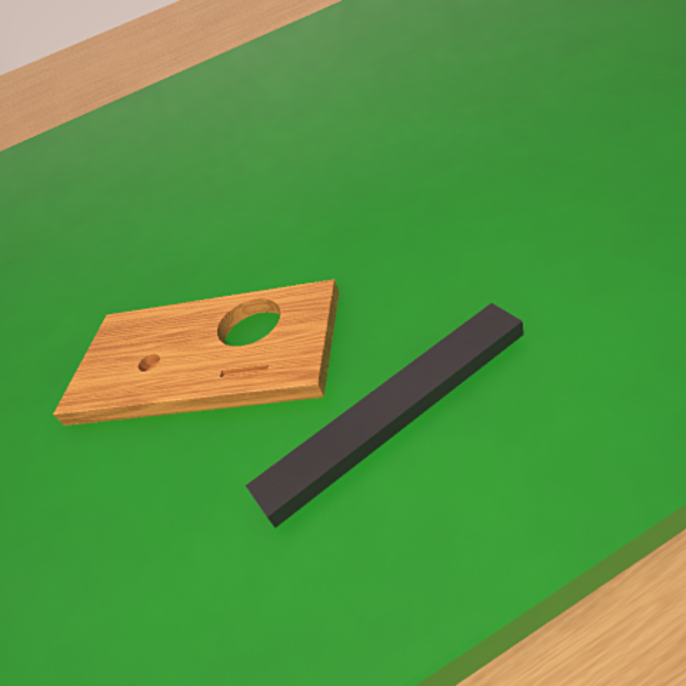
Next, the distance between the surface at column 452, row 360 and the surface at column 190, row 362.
roughly 16cm

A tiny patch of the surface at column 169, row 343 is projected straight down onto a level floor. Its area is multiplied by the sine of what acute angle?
roughly 90°

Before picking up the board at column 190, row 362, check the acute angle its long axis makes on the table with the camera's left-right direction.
roughly 6°

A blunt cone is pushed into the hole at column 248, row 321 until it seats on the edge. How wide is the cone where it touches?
roughly 4cm

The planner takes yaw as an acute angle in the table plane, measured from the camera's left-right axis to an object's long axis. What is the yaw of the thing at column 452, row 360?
roughly 35°

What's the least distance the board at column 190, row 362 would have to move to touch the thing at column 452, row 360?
roughly 3cm

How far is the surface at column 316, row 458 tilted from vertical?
roughly 90°

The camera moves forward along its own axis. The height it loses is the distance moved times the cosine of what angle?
roughly 47°

